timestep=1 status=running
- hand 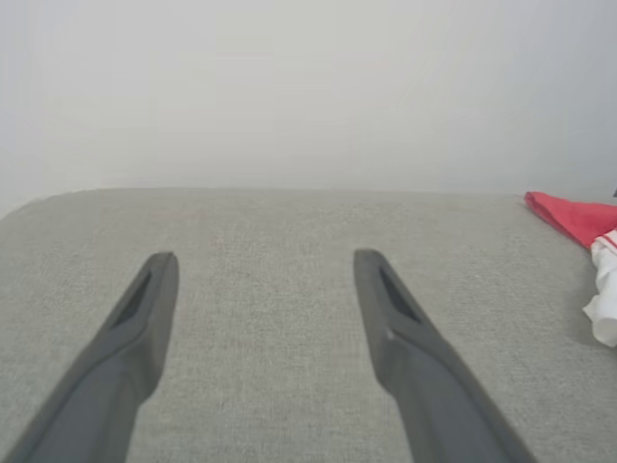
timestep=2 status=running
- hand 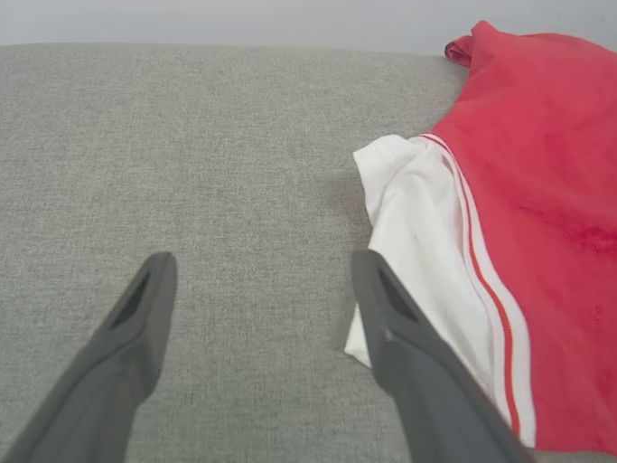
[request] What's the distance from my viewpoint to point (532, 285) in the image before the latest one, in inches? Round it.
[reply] 14
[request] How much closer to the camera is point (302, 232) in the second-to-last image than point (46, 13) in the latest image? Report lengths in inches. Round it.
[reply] 5
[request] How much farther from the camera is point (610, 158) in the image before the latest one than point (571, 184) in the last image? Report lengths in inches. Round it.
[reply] 19
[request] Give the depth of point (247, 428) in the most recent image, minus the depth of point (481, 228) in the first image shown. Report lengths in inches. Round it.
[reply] -9
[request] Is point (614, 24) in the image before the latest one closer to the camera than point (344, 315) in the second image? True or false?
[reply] False.
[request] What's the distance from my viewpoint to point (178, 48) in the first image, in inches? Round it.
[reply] 24
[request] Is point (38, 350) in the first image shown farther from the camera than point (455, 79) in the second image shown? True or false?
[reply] False.
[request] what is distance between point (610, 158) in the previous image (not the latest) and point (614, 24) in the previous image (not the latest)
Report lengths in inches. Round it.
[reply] 9
